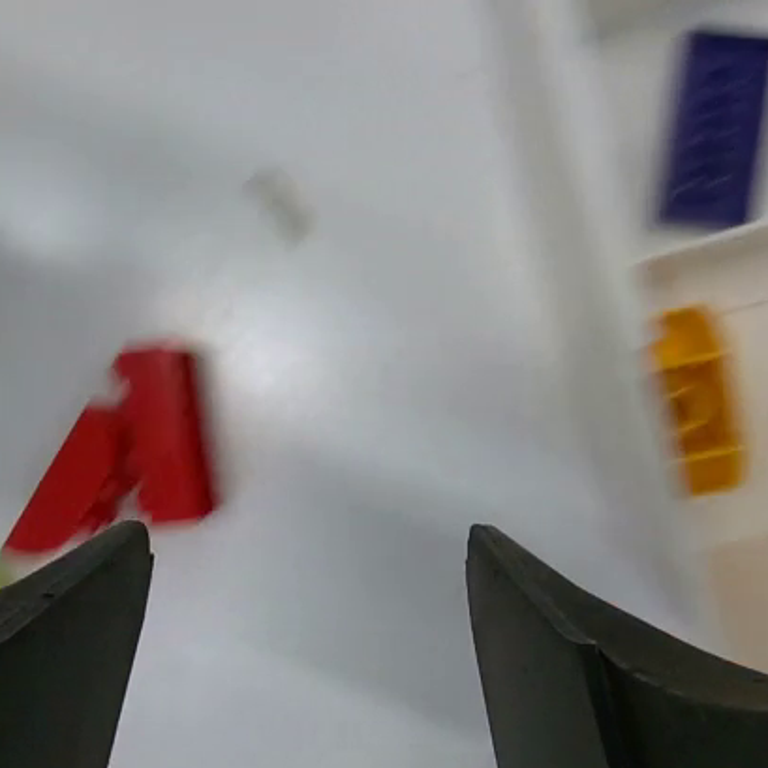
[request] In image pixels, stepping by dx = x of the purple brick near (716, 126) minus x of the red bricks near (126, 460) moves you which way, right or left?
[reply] right
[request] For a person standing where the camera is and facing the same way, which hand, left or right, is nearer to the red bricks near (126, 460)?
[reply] left
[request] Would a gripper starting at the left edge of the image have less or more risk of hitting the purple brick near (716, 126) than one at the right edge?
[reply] less
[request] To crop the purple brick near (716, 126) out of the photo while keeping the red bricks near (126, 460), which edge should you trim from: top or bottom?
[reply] top
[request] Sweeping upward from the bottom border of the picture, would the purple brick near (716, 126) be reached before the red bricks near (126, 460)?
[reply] no
